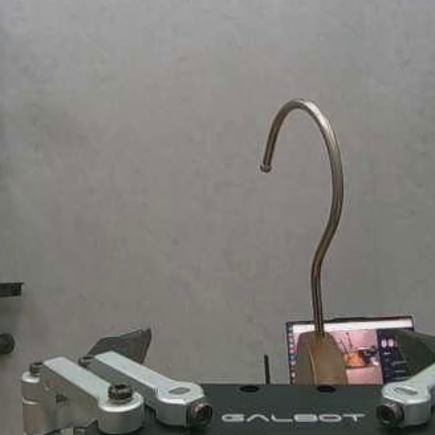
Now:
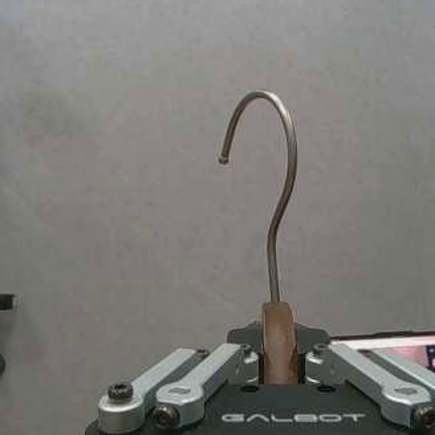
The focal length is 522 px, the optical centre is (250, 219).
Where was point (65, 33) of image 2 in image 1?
[66, 49]
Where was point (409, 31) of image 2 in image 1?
[371, 54]
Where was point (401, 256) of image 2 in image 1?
[360, 252]
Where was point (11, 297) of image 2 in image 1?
[20, 285]
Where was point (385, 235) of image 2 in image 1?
[346, 233]
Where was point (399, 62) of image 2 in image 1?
[363, 82]
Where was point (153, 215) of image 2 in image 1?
[145, 214]
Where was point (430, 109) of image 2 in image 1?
[388, 124]
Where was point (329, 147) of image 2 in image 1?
[300, 156]
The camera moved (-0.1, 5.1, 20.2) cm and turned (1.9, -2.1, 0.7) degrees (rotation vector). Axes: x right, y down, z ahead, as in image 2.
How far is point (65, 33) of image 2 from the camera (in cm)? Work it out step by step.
In image 1: (66, 49)
Lens distortion: small
Without the rotation = (66, 49) rotated by (-1.9, 2.1, -0.7) degrees = (87, 72)
Parallax in y = 72 - 33 = 39 px
Pixels from centre = 72 - 219 = -147 px
Depth = (focal length * move down - pixels from centre * move ahead) / parallax = (522 * 5.1 - (-147) * 20.2) / 39 = (2662.2 - (-2969.4)) / 39 = 5631.6 / 39 = 144.4 cm
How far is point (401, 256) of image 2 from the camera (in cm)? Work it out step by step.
In image 1: (360, 252)
Lens distortion: small
Without the rotation = (360, 252) rotated by (-1.9, 2.1, -0.7) degrees = (381, 268)
Parallax in x = 381 - 401 = -20 px
Pixels from centre = 381 - 250 = 131 px
Depth = (focal length * move right - pixels from centre * move ahead) / parallax = (522 * (-0.1) - 131 * 20.2) / (-20) = (-52.2 - 2646.2) / (-20) = -2698.4 / (-20) = 134.9 cm
